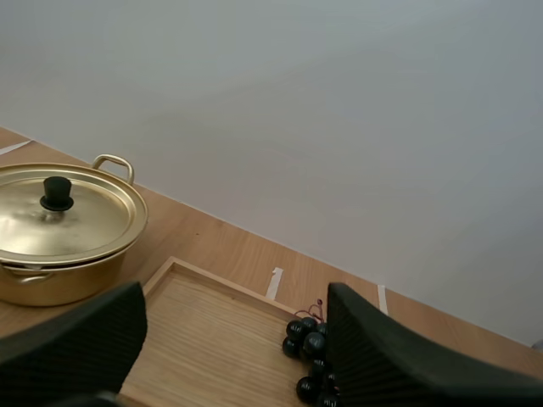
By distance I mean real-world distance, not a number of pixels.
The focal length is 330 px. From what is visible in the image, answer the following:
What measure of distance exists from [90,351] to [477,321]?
59.4 centimetres

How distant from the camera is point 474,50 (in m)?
0.360

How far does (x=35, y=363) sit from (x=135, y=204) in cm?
32.1

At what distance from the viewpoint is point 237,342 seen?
339 mm

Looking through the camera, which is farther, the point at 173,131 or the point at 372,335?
the point at 173,131

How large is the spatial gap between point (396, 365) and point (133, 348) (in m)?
0.083

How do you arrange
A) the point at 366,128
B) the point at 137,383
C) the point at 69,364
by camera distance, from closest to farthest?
the point at 69,364 → the point at 137,383 → the point at 366,128

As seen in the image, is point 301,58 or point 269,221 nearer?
point 301,58

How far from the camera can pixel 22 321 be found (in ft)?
0.957

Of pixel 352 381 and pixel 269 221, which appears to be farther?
pixel 269 221

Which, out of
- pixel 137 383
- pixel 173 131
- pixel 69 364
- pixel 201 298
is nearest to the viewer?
pixel 69 364

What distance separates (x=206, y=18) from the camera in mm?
402

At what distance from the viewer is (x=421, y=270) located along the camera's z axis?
1.643 feet

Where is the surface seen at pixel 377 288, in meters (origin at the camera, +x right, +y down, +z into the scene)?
(0.163, 0.129, 0.517)

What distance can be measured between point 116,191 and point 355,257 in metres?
0.351

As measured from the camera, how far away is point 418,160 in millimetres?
429

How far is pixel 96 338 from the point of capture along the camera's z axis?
0.087m

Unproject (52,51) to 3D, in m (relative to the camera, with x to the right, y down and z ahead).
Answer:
(-0.319, -0.224, 0.468)

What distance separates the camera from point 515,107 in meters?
0.378

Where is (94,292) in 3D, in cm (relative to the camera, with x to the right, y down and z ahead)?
(-18.3, 8.8, 33.4)

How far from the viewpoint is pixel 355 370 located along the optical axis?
8.4cm

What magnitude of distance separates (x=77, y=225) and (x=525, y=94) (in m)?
0.498
